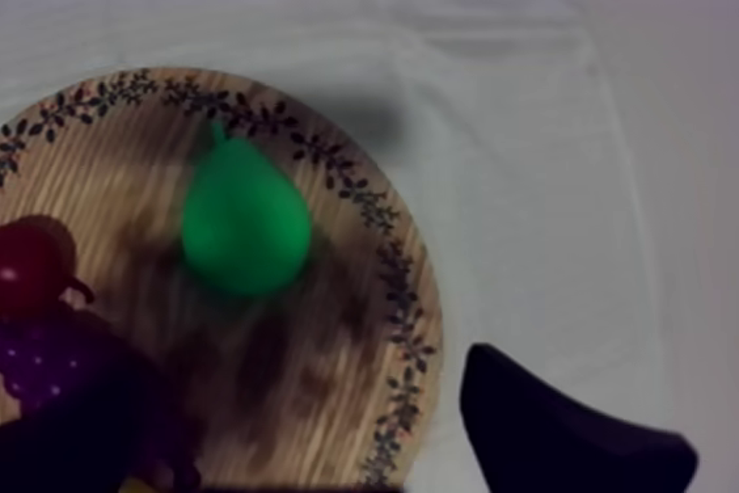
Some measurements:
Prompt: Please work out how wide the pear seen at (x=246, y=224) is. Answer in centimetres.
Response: Around 6.1 cm, I'd say.

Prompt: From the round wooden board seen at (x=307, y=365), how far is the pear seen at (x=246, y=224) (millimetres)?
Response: I get 93 mm.

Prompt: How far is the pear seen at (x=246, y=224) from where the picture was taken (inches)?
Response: About 8.8 in from the camera.

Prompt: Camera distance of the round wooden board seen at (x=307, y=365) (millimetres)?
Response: The round wooden board seen at (x=307, y=365) sits about 274 mm away.

